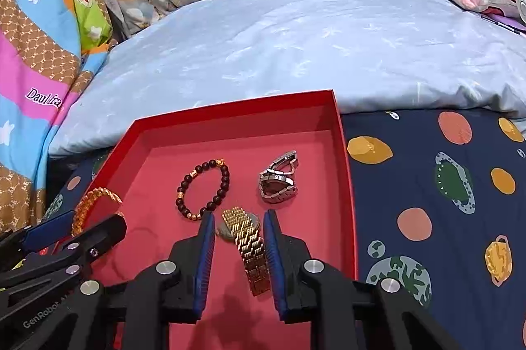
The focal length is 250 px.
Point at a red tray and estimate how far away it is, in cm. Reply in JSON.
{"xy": [234, 109], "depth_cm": 26.6}
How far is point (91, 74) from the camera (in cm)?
59.1
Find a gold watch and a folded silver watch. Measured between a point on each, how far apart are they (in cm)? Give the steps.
Gold watch: at (250, 246), depth ~ 12.1 cm
Folded silver watch: at (278, 179), depth ~ 20.6 cm
Difference across the image ~ 3.8 cm
Depth difference = 20.6 - 12.1 = 8.5 cm
Straight-line distance = sqrt(difference across the image**2 + depth difference**2) = sqrt(3.8**2 + 8.5**2) = 9.3 cm
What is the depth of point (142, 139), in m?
0.313
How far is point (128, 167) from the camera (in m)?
0.288
